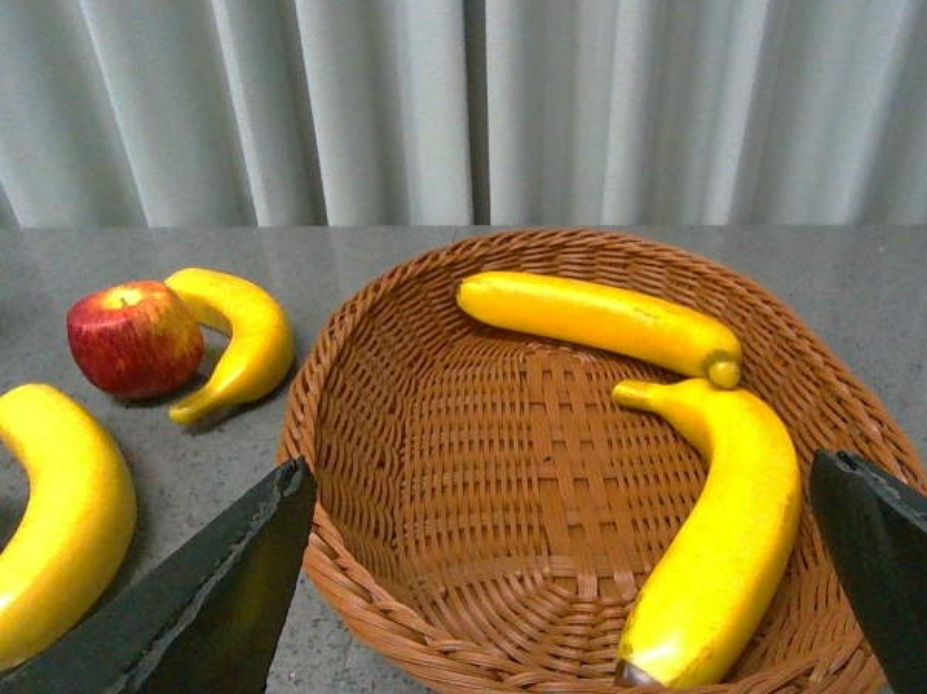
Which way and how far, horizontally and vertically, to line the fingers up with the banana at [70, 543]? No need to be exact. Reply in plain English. 18 cm to the left and 12 cm down to line up with the banana at [70, 543].
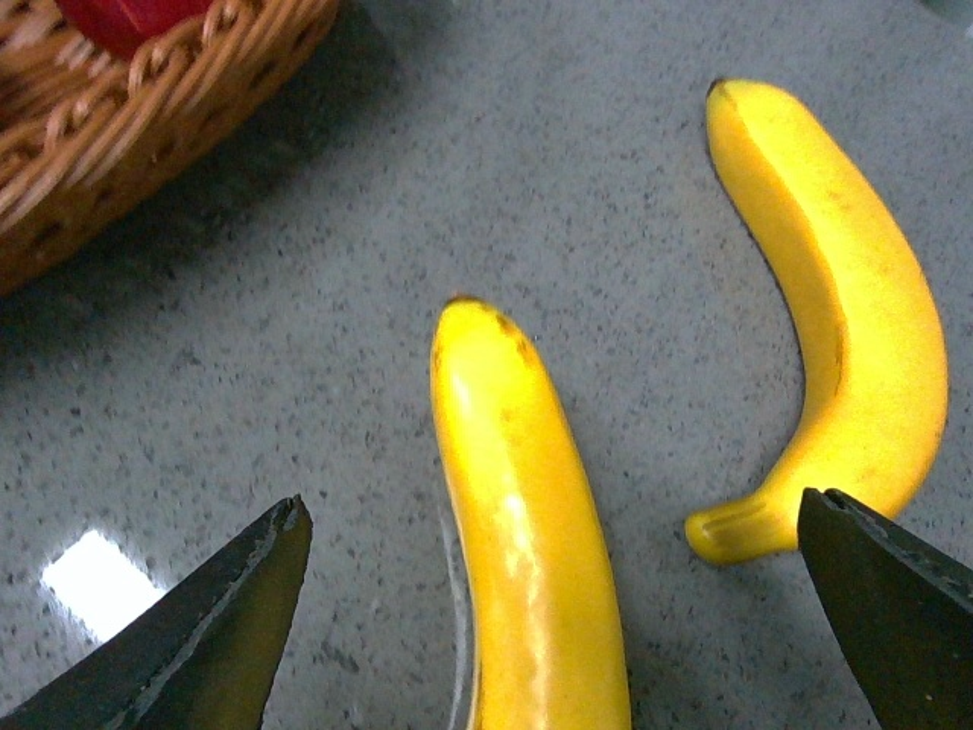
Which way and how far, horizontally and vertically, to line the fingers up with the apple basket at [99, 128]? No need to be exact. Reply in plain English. 10 cm to the left and 5 cm up to line up with the apple basket at [99, 128].
